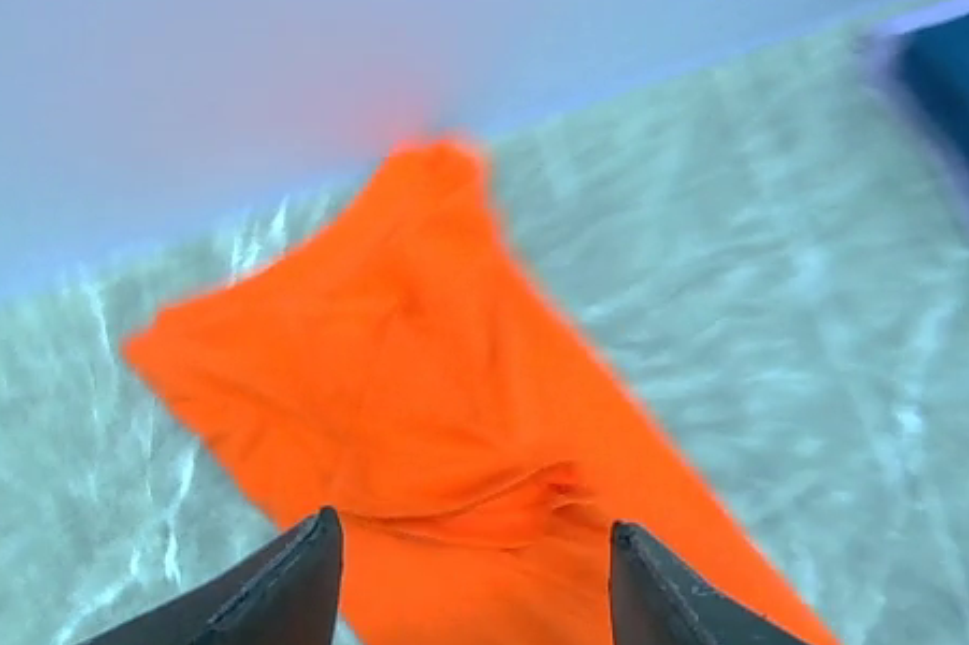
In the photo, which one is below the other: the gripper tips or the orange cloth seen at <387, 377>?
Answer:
The gripper tips.
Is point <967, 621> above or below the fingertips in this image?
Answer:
Below.
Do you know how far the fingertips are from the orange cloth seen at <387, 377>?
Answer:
29.0 cm.
